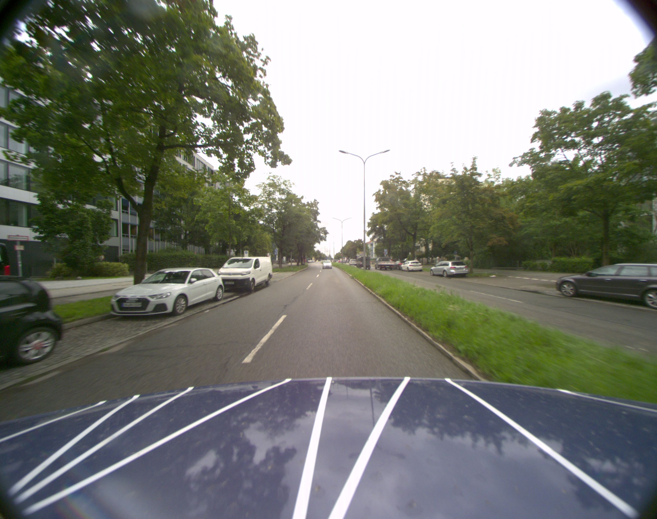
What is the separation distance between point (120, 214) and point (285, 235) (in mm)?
20909

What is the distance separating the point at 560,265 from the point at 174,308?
27.9 m

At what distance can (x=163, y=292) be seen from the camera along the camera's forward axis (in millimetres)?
6849

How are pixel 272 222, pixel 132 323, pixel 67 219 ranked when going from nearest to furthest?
1. pixel 132 323
2. pixel 67 219
3. pixel 272 222

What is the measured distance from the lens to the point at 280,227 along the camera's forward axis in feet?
115

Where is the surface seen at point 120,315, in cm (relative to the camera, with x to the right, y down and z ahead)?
(-570, 145, 628)

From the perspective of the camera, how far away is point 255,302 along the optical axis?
956 cm

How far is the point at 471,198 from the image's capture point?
18985 mm

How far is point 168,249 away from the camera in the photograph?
3381 cm

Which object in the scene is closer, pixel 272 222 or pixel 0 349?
pixel 0 349

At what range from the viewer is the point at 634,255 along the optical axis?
71.2 feet

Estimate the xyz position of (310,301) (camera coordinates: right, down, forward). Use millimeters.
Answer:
(-780, 1581, 9310)

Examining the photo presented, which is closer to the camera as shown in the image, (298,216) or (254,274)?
(254,274)

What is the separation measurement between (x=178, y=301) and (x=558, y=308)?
40.6 feet

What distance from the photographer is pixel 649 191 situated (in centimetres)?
1092

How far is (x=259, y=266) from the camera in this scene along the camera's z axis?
45.9 ft

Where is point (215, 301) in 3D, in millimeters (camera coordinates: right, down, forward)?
(-4567, 1578, 9236)

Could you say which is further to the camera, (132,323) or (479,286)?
(479,286)

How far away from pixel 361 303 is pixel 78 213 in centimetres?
2297

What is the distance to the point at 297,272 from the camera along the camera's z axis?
104ft

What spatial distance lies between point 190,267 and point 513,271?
37.8 metres

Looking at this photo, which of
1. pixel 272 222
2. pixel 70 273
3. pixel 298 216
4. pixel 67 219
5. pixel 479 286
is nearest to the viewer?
pixel 479 286

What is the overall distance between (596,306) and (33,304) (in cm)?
1508
